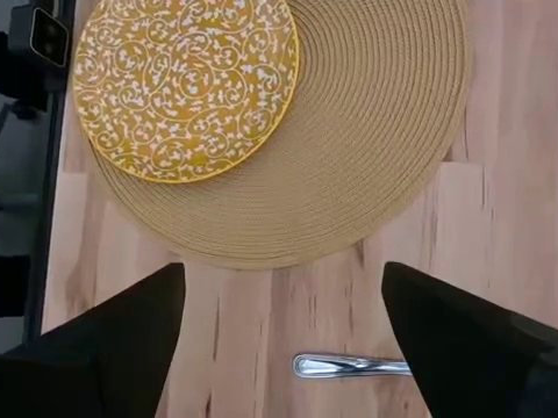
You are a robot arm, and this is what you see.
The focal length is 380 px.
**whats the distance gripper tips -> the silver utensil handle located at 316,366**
24.3 cm

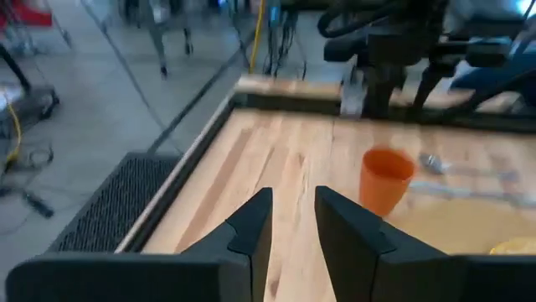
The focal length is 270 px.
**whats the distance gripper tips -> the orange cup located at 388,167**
37.5 cm

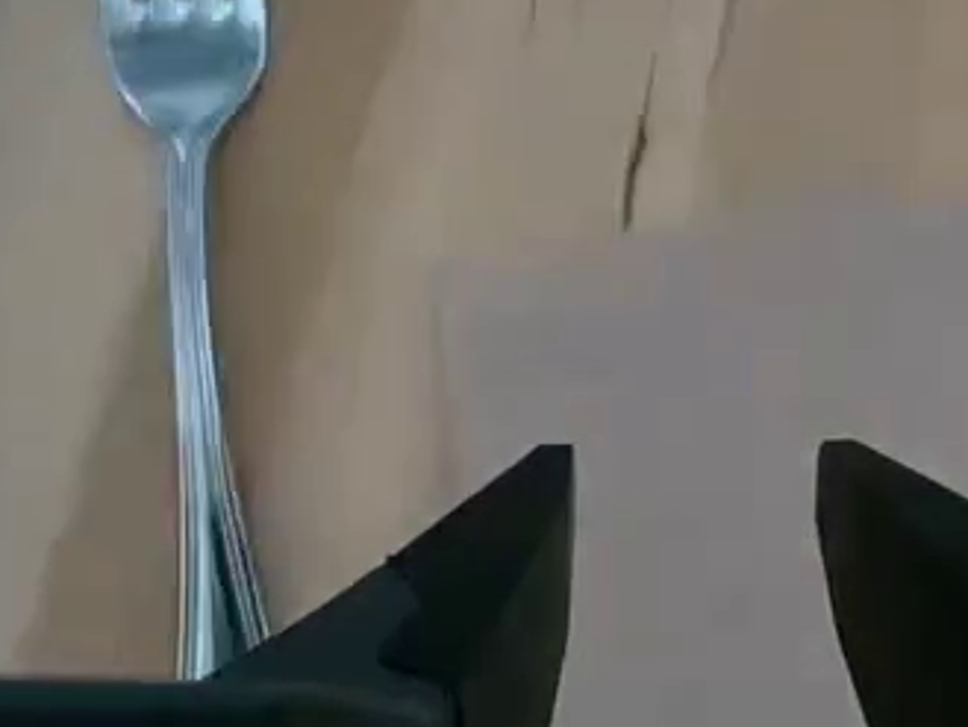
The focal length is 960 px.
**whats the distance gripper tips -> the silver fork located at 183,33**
12.6 cm

